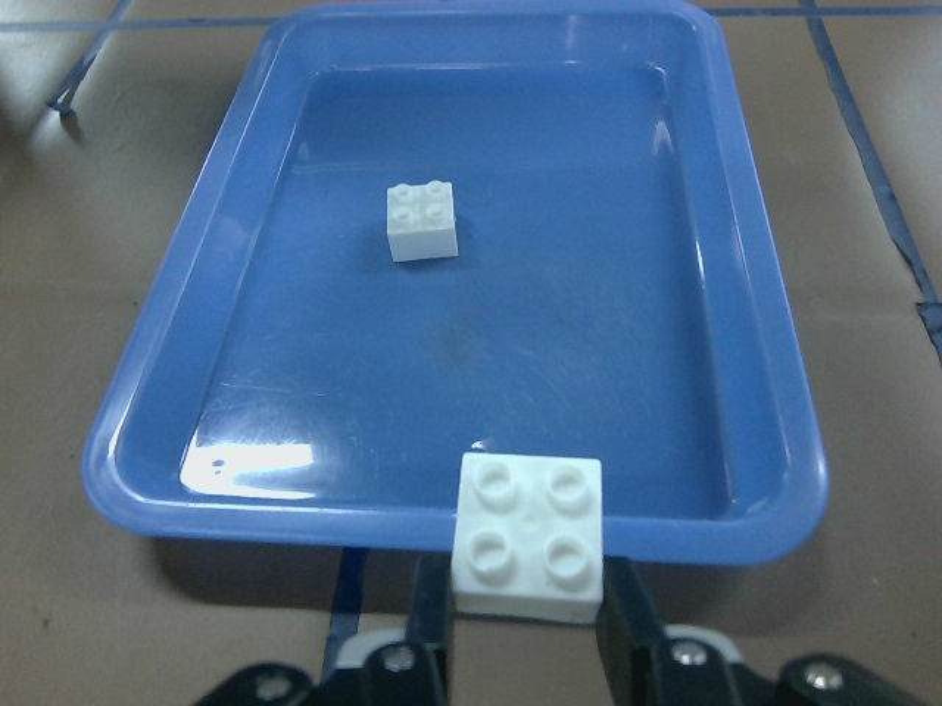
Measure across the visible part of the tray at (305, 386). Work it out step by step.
Actual size ≈ 25.2 cm
Edge pixels: (166, 256), (782, 287)
Apparent size = √((782 - 166)² + (287 - 256)²) = 617 px
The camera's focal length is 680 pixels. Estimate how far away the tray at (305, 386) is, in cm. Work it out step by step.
Distance = focal length · actual size / apparent size = 680 · 25.2 / 617 = 27.8 cm
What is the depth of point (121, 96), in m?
0.410
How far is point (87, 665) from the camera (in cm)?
22.3
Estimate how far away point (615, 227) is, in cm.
31.9
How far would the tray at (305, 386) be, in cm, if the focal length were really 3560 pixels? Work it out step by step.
Distance = focal length · actual size / apparent size = 3560 · 25.2 / 617 = 145.4 cm
